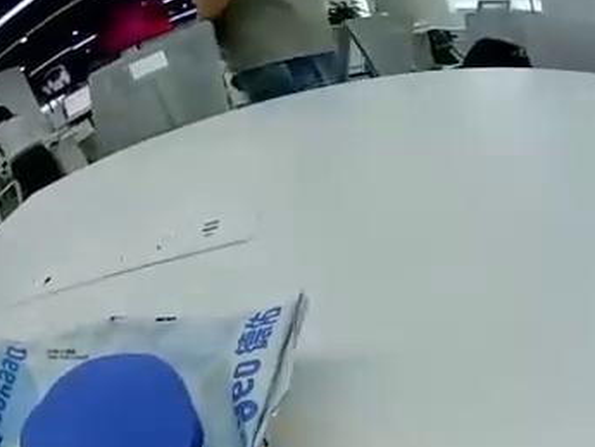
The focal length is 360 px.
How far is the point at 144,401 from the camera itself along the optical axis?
0.503ft

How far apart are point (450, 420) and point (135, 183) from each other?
21.56 inches

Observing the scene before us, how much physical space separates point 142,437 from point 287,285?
5.14 inches

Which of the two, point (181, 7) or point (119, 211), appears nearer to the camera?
point (119, 211)

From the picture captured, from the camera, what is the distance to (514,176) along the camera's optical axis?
295 mm

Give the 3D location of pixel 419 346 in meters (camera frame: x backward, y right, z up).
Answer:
(-0.169, 0.063, -0.058)

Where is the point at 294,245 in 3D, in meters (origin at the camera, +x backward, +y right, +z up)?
(-0.272, -0.002, -0.017)

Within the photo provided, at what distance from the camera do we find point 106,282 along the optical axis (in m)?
0.298

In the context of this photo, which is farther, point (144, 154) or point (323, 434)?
point (144, 154)

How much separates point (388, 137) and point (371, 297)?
11.08 inches

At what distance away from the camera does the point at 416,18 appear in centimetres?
389.1

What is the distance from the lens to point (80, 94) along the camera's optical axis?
2883 mm

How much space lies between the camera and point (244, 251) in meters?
0.283

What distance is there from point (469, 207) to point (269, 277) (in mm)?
165

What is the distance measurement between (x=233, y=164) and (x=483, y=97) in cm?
43.2

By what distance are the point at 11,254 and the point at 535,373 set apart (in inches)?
27.04

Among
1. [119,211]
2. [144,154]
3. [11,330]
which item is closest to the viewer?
[11,330]

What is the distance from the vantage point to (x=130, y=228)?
1.269 feet

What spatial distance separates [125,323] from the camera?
0.209m

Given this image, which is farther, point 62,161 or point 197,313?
point 62,161

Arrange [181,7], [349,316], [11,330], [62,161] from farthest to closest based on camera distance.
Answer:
[181,7]
[62,161]
[11,330]
[349,316]

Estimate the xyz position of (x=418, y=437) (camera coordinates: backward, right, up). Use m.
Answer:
(-0.127, 0.054, -0.085)

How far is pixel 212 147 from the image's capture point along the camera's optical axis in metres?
0.587
